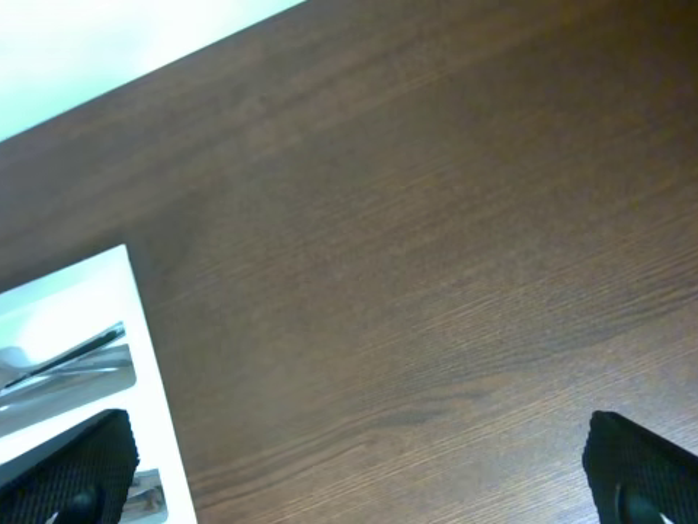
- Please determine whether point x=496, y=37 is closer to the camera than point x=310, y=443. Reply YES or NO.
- NO
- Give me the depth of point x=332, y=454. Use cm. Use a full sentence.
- Point x=332, y=454 appears at a camera distance of 38.0cm.
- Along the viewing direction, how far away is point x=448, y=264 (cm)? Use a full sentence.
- The distance from the camera to point x=448, y=264 is 40.2cm.
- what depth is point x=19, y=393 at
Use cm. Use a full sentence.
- From the viewpoint of this photo, point x=19, y=393 is 41.9cm away.
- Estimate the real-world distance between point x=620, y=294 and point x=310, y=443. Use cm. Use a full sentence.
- The estimated distance from point x=310, y=443 to point x=620, y=294 is 27.8cm.
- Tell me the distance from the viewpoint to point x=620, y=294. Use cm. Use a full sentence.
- The distance between the lens and point x=620, y=294 is 37.6cm.
